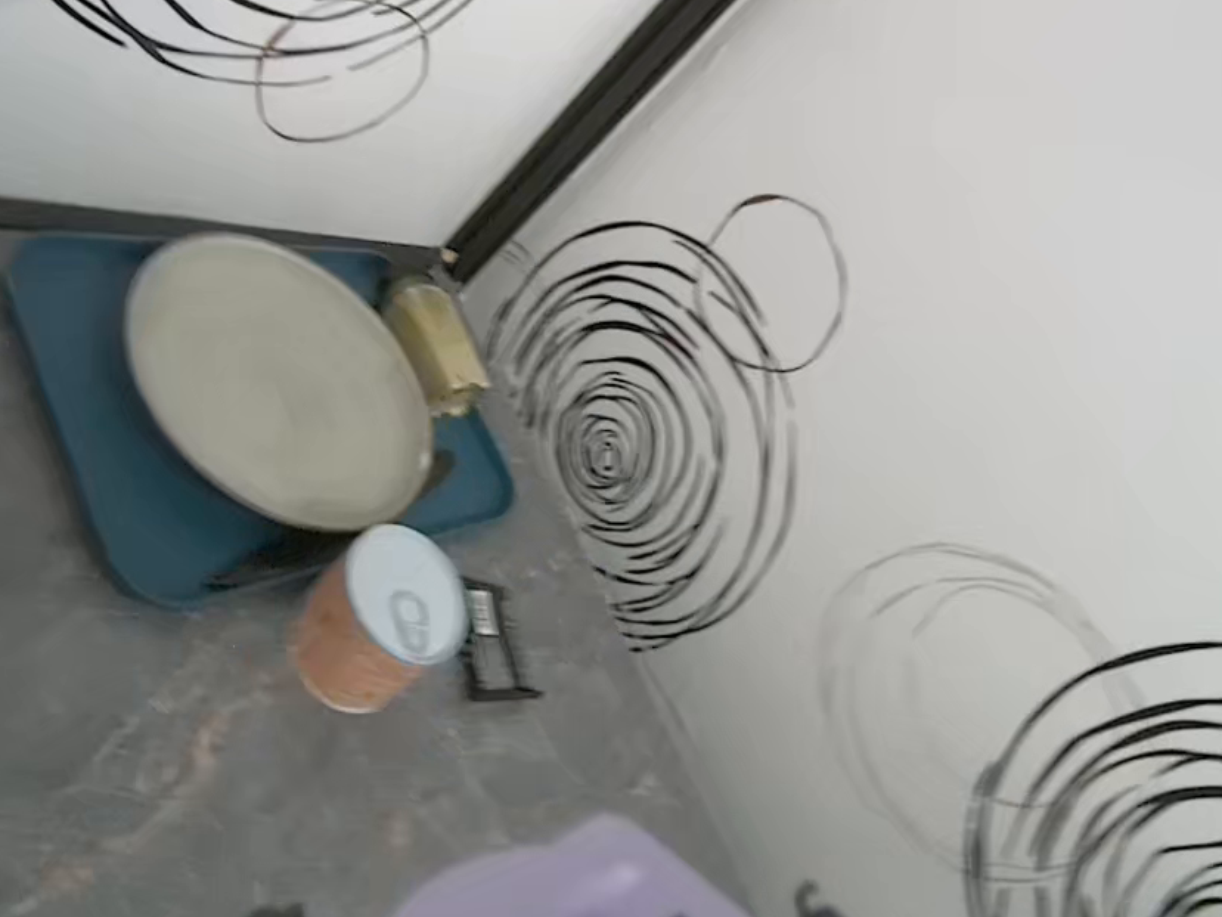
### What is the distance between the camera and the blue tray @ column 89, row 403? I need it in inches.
About 20.6 in.

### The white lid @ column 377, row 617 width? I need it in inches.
Close to 3.1 in.

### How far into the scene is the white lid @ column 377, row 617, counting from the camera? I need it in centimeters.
50.5 cm, roughly.

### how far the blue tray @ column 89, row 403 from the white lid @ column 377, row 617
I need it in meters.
Somewhere around 0.186 m.

